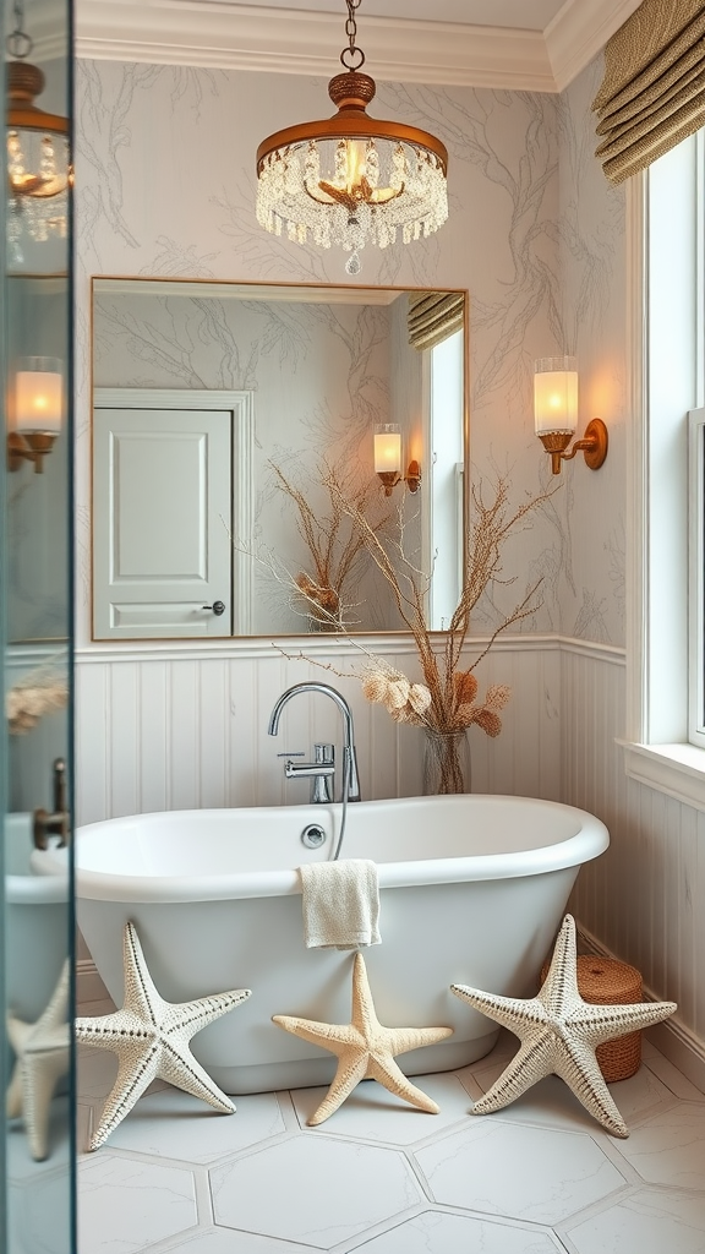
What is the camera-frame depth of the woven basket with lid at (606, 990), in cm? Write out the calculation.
Edge pixels: (600, 955), (631, 1077)
Actual span across the line of sight ≈ 29.9 cm
Apparent span = √((631 - 600)² + (1077 - 955)²) = 126 px
Focal length ≈ 1030 px
Depth = focal length · actual span / apparent span = 1030 · 29.9 / 126 = 244.4 cm
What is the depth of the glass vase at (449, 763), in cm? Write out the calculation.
Edge pixels: (446, 734), (446, 795)
Actual span across the line of sight ≈ 17.7 cm
Apparent span = 795 - 734 = 61 px
Depth = focal length · actual span / apparent span = 1030 · 17.7 / 61 = 298.9 cm
